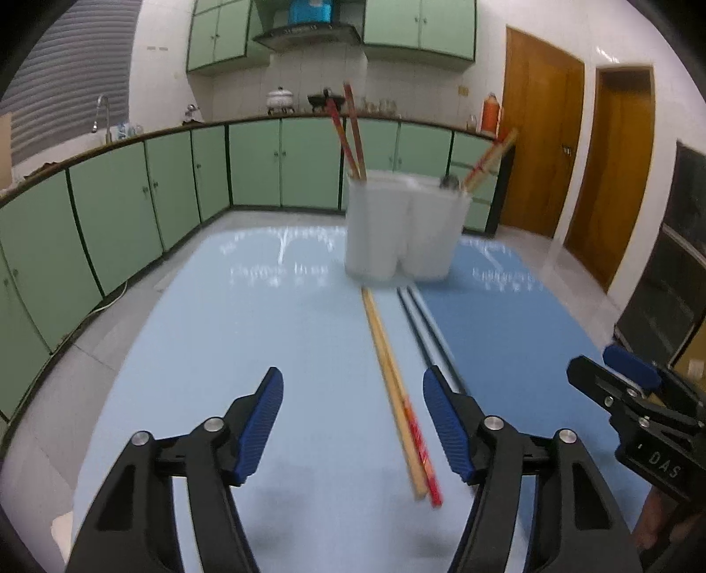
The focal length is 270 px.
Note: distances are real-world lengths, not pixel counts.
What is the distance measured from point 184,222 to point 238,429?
183.9 cm

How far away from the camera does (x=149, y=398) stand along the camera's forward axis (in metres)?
0.17

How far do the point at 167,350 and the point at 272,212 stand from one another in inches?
79.06

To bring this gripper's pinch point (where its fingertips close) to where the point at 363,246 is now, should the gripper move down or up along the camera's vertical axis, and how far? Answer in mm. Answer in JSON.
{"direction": "up", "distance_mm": 98}

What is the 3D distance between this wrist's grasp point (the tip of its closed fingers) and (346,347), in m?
0.12

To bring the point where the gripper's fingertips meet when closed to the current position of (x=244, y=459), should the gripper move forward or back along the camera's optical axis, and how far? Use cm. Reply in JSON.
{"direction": "back", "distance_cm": 6.6}

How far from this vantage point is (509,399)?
201mm

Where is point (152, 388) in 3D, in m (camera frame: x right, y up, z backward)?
(-0.175, -0.078, -0.180)

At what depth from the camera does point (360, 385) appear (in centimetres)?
21.3

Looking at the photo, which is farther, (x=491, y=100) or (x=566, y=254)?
(x=566, y=254)

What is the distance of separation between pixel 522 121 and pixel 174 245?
291.9 centimetres

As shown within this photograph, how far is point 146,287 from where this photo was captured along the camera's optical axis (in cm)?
113.5

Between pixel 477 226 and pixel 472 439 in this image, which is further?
pixel 477 226

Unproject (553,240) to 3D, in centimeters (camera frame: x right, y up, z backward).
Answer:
(209.8, 61.8, -221.0)

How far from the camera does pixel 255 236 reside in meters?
0.42

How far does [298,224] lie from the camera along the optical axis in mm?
1827

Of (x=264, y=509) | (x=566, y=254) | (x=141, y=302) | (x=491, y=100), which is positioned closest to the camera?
(x=264, y=509)

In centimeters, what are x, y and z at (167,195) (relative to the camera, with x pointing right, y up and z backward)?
(-110.1, 62.0, -124.0)

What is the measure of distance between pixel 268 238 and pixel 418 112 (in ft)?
7.07

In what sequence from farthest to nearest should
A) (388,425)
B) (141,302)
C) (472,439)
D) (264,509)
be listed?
(141,302)
(388,425)
(264,509)
(472,439)

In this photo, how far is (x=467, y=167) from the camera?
1583mm

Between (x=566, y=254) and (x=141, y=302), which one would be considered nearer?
(x=141, y=302)

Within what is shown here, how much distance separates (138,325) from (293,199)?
144.7 centimetres

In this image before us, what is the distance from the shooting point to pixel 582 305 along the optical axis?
1.27m

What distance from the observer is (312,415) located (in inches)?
7.32

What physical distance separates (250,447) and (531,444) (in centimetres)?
8.8

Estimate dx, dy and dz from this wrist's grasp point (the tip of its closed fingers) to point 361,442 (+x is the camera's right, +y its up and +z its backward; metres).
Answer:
(0.006, -0.065, -0.041)
